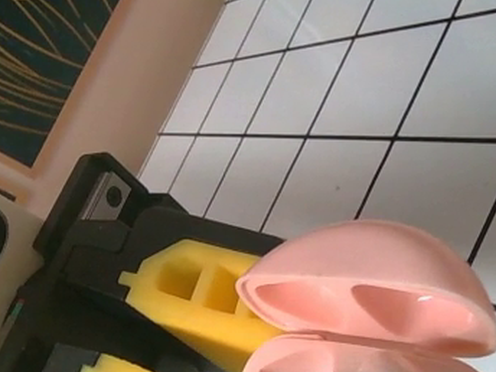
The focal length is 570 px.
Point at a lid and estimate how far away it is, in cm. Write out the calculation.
Location: (359, 279)
Edge pixels: (256, 264), (489, 299)
Apparent size = √((489 − 256)² + (299 − 264)²) = 236 px
Physical size ≈ 3.8 cm
Depth = focal length × physical size / apparent size = 570 × 3.8 / 236 = 9.2 cm
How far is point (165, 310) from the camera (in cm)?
12.6
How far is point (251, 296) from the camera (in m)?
0.11
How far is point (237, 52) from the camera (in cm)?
67.7
